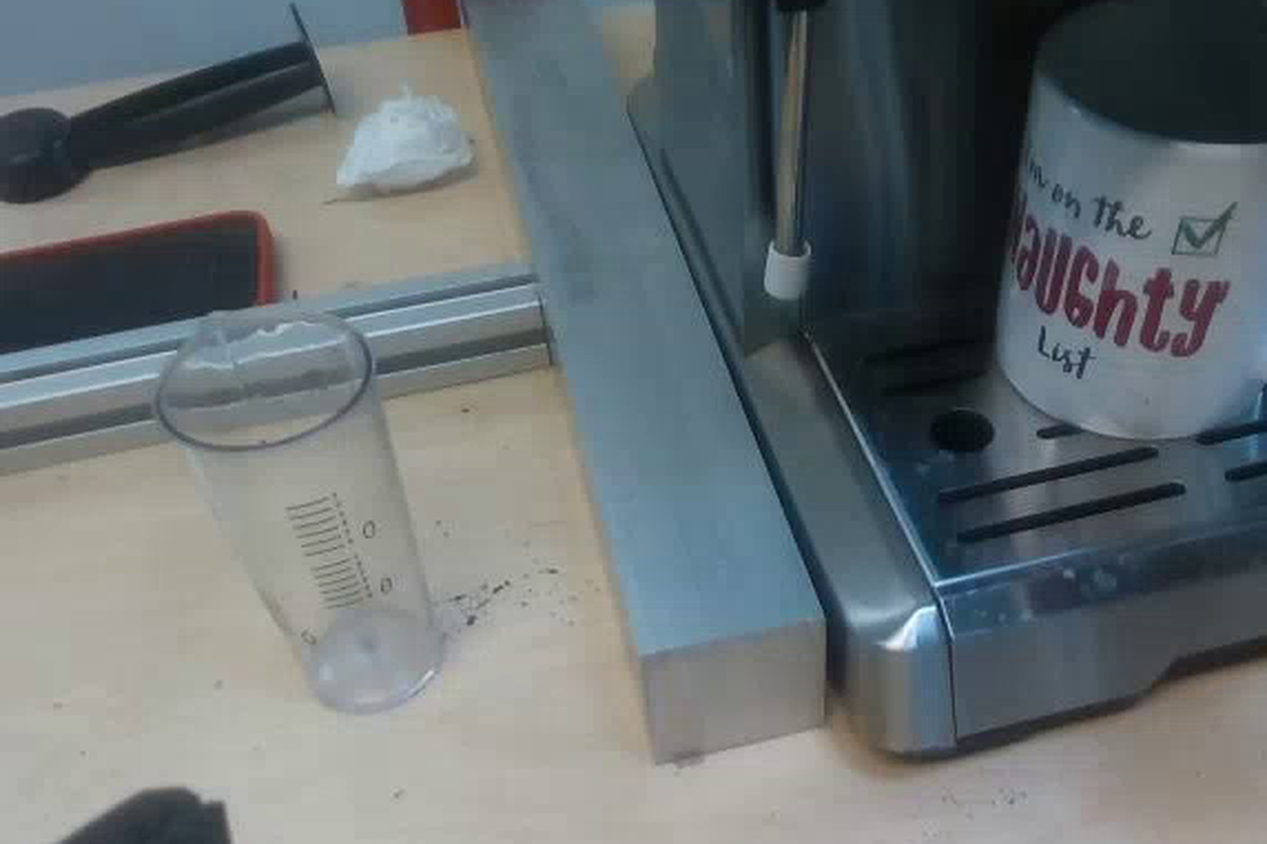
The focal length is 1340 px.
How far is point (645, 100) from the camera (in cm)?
51.7
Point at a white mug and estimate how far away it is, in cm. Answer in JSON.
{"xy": [1175, 266], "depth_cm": 33.3}
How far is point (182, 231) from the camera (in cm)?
53.6
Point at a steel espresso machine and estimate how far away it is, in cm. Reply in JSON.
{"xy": [884, 189], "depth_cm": 38.7}
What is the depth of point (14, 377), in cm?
46.6
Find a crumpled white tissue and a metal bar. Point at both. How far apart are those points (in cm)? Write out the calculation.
Crumpled white tissue: at (404, 147), depth: about 56.0 cm
Metal bar: at (643, 413), depth: about 40.6 cm
Difference across the image: about 16.6 cm
Depth difference = 56.0 - 40.6 = 15.4 cm
Straight-line distance = sqrt(difference across the image^2 + depth difference^2) = sqrt(16.6^2 + 15.4^2) = 22.6 cm
